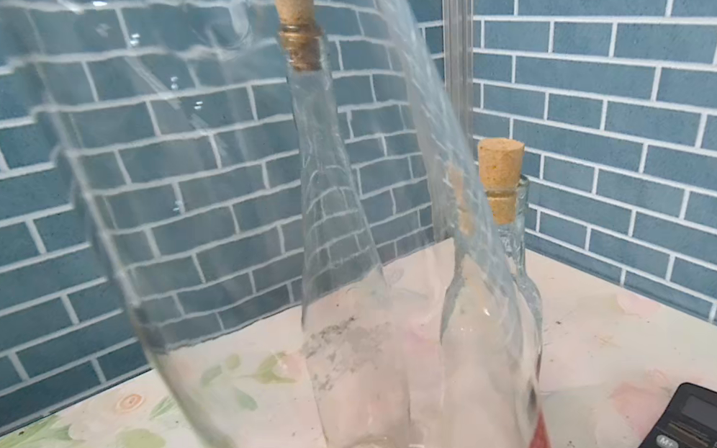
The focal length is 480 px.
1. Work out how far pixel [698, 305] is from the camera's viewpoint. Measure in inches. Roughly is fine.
about 22 inches
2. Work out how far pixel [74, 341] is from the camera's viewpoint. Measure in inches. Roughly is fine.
about 23 inches
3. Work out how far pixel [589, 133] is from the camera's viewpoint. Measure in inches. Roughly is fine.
about 25 inches
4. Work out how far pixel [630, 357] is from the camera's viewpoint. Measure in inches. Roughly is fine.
about 19 inches
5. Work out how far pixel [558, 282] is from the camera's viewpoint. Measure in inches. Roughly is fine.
about 26 inches
